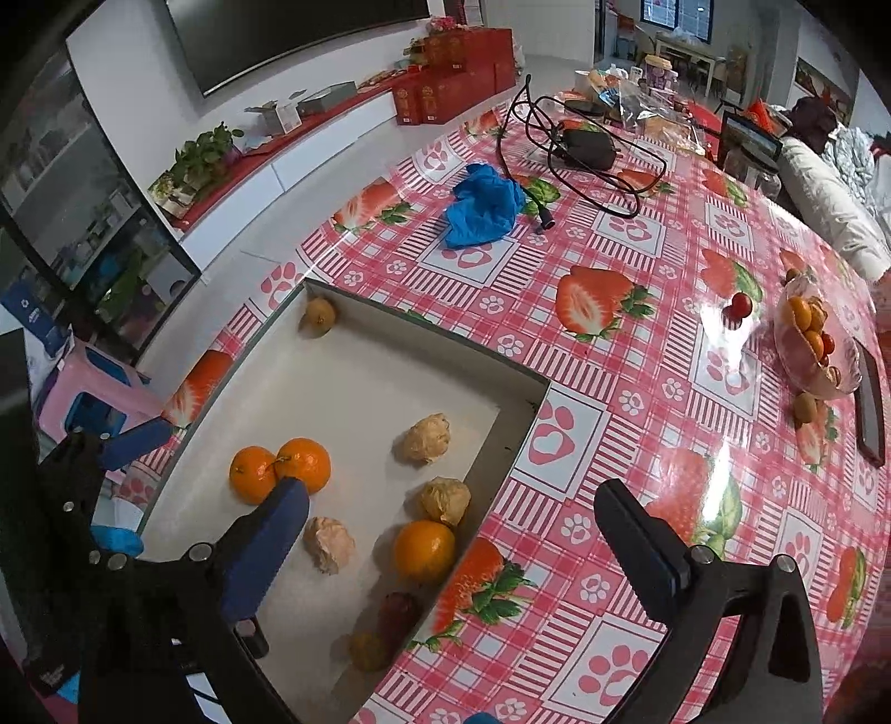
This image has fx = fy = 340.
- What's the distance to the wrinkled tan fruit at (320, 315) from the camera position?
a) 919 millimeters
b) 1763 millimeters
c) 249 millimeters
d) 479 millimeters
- c
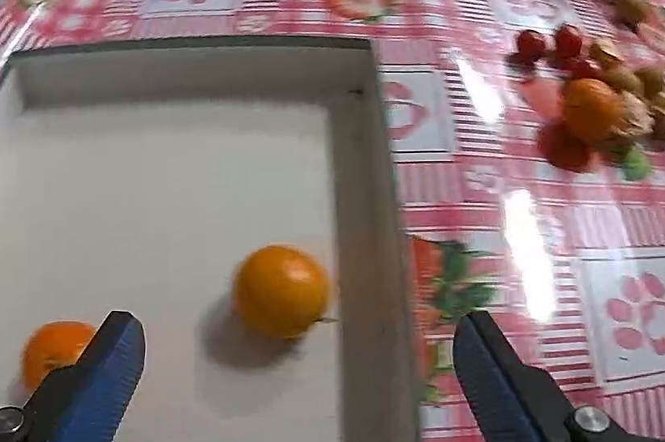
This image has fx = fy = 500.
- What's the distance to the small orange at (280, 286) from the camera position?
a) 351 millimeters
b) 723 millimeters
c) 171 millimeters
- c
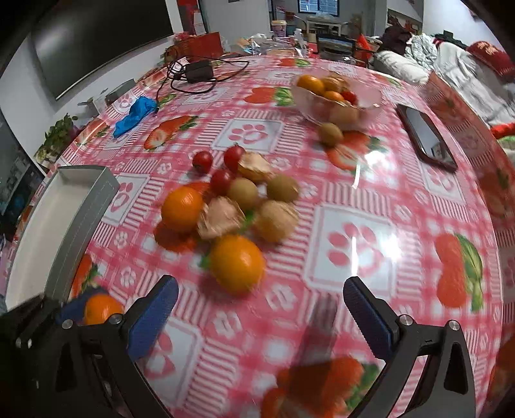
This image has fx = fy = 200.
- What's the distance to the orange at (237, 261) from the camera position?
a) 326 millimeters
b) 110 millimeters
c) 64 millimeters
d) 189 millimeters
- b
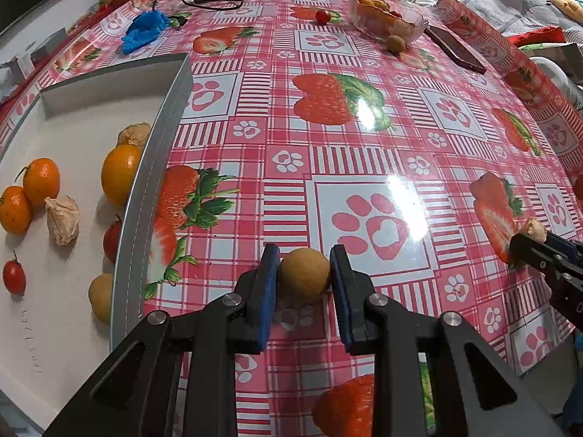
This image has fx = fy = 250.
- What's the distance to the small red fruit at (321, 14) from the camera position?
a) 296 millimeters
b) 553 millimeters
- a
